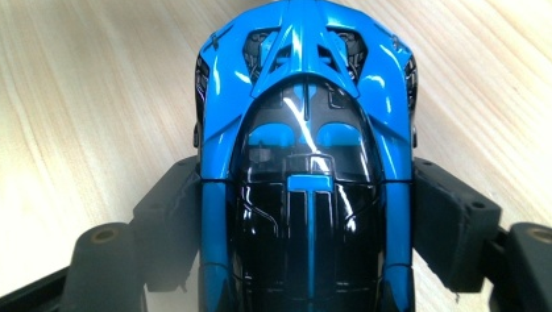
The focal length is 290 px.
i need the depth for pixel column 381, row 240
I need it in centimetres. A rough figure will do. 7 centimetres
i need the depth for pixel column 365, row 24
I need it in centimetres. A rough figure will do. 8 centimetres
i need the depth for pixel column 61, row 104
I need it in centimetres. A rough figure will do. 17 centimetres
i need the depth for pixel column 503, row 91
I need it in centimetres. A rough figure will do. 16 centimetres
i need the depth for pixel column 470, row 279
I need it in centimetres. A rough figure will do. 7 centimetres
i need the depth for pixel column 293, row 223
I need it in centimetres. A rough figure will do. 7 centimetres
